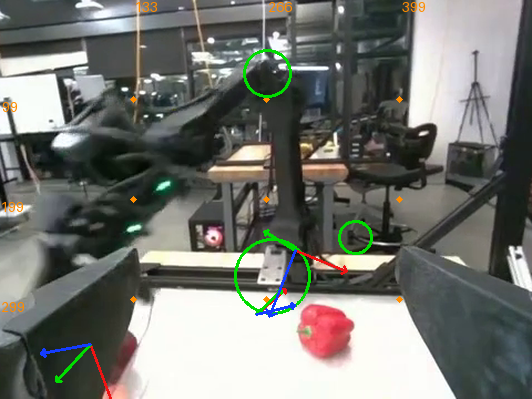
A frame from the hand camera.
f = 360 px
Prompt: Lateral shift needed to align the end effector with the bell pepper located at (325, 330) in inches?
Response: 4.6 to the right

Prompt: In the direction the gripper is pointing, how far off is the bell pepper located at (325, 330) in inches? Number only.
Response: 12.7

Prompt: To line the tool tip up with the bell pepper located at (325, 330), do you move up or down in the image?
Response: down

